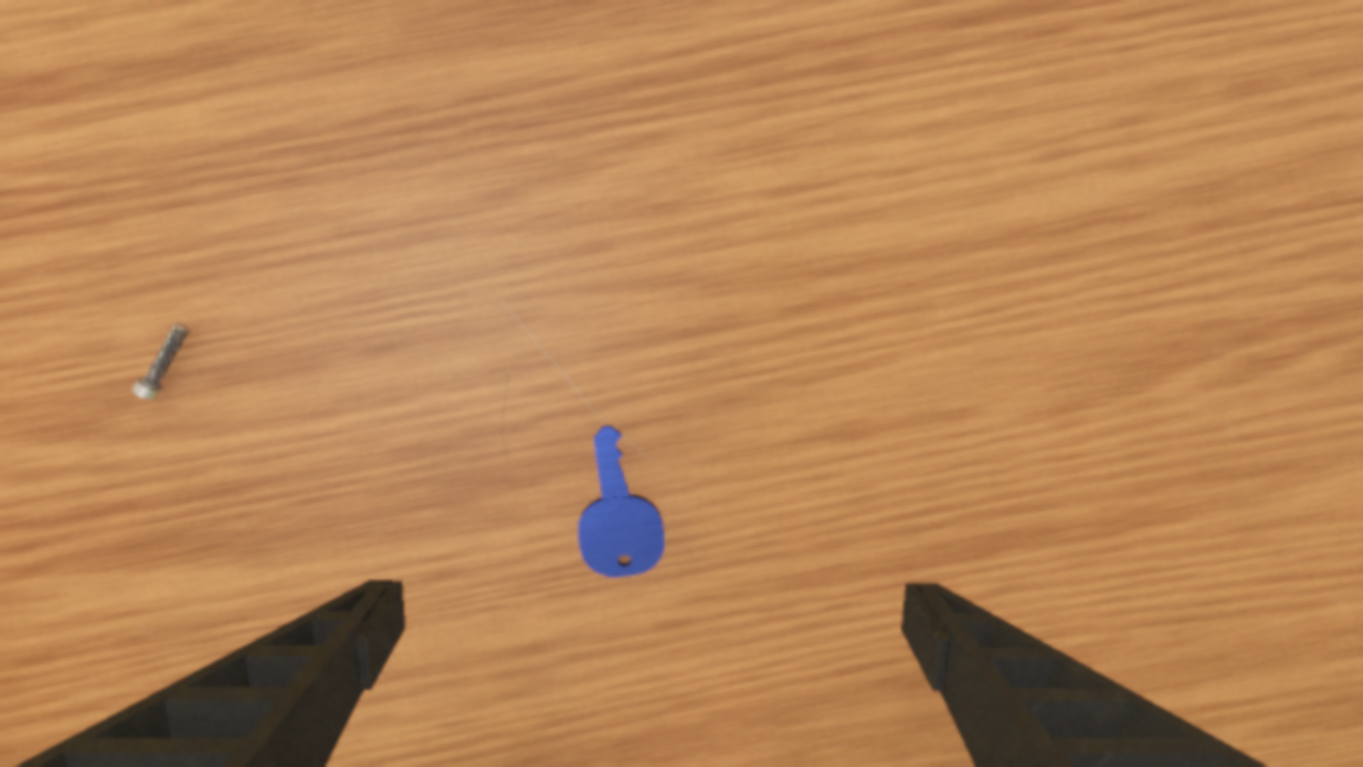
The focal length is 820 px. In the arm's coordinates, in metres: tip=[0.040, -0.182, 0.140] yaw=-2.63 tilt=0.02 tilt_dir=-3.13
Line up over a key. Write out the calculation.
Key: at (618, 518)
Spot straight below the gripper: (653, 494)
Gap right in the picture ≈ -0.010 m
Gap up in the picture ≈ -0.006 m
Picture right, in the arm's axes = (cos(yaw), sin(yaw)) = (cos(-2.63), sin(-2.63)) = (-0.872, -0.490)
Picture up, in the arm's axes = (-sin(yaw), cos(yaw)) = (0.490, -0.872)
Move = gap right · picture right + gap up · picture up = -0.010 · (-0.872, -0.490) + (-0.006) · (0.490, -0.872) = (0.006, 0.010) m
Goal = tip + move = (0.040, -0.182) + (0.006, 0.010) = (0.046, -0.172) m
Length of the move = √(0.006² + 0.010²) = 0.012 m
Lined up already (within 0.02 m)? 0.012 < 0.02, so yes
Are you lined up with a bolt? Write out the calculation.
Bolt: at (160, 363)
Spot straight below the gripper: (653, 494)
Gap right in the picture ≈ -0.132 m
Gap up in the picture ≈ 0.039 m
Picture right, in the arm's axes = (cos(yaw), sin(yaw)) = (cos(-2.63), sin(-2.63)) = (-0.872, -0.490)
Picture up, in the arm's axes = (-sin(yaw), cos(yaw)) = (0.490, -0.872)
Move = gap right · picture right + gap up · picture up = -0.132 · (-0.872, -0.490) + 0.039 · (0.490, -0.872) = (0.134, 0.031) m
Goal = tip + move = (0.040, -0.182) + (0.134, 0.031) = (0.174, -0.151) m
Length of the move = √(0.134² + 0.031²) = 0.138 m
Lined up (within 0.02 m)? 0.138 ≥ 0.02, so no
